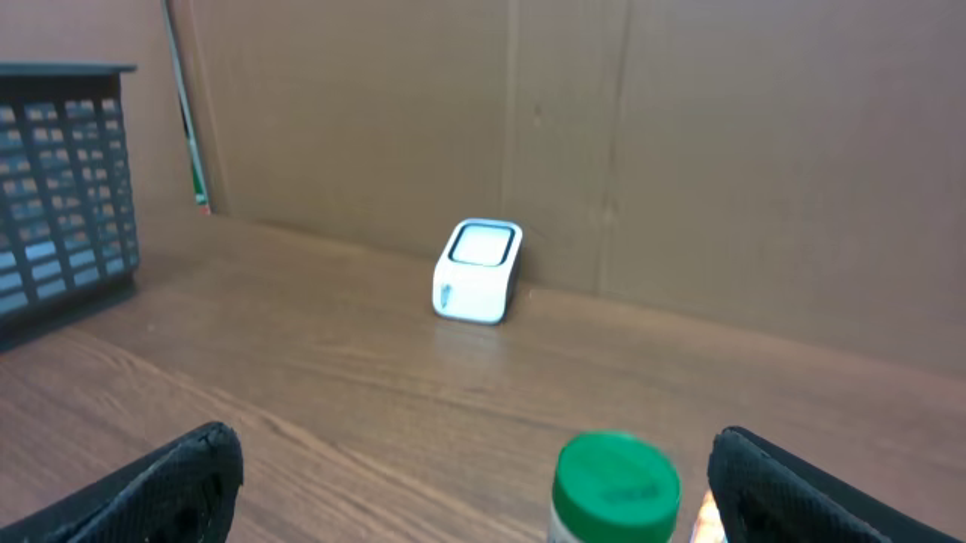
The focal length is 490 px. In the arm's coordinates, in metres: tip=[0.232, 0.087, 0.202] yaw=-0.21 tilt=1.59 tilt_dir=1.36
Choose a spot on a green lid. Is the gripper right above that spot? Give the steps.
Green lid: at (615, 481)
Where the gripper would land: below the image
Offset right in the image: about 0.075 m
Offset up in the image: about 0.119 m
Image right, in the arm's axes = (cos(yaw), sin(yaw)) = (cos(-0.21), sin(-0.21)) = (0.978, -0.208)
Image up, in the arm's axes = (-sin(yaw), cos(yaw)) = (0.208, 0.978)
Move = offset right * image right + offset up * image up = 0.075 * (0.978, -0.208) + 0.119 * (0.208, 0.978) = (0.098, 0.101) m
Goal = tip + move = (0.232, 0.087) + (0.098, 0.101) = (0.330, 0.188) m
Length of the move = sqrt(0.098^2 + 0.101^2) = 0.141 m
Lined up (within 0.02 m)? 0.141 >= 0.02, so no
